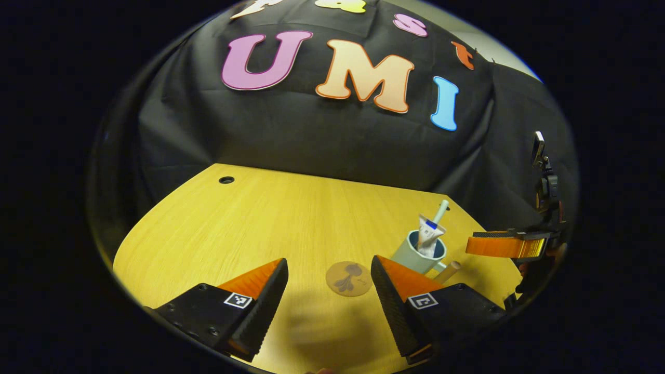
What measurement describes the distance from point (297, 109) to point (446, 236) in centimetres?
67.4

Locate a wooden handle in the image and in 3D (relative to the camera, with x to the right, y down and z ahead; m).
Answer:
(448, 270), at (0.182, 0.143, 0.187)

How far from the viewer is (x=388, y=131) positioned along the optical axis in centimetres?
55.4

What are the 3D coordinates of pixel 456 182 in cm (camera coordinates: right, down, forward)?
(63.4, -5.1, 68.1)

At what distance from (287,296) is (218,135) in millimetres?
618

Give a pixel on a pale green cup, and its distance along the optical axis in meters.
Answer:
(413, 257), 0.220 meters

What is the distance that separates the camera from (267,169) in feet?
1.992

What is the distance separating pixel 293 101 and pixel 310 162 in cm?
26.4

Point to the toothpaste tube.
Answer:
(428, 238)

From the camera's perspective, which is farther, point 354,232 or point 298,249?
point 354,232

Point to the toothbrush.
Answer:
(440, 210)

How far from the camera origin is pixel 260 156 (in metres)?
0.566

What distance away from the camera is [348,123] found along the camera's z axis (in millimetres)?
531

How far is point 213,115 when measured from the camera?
42.7cm

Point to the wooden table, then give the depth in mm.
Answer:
[250,223], 336 mm

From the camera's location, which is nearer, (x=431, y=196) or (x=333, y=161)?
(x=333, y=161)

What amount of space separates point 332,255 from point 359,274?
6.9 centimetres

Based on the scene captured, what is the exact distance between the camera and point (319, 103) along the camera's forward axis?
1.574 feet

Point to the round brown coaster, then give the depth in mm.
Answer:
(349, 278), 261 mm

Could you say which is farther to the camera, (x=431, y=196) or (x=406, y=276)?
(x=431, y=196)

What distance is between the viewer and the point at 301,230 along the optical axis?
1.173ft

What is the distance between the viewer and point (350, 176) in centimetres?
65.3

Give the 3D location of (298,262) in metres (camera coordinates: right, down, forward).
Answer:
(-0.064, 0.149, 0.276)
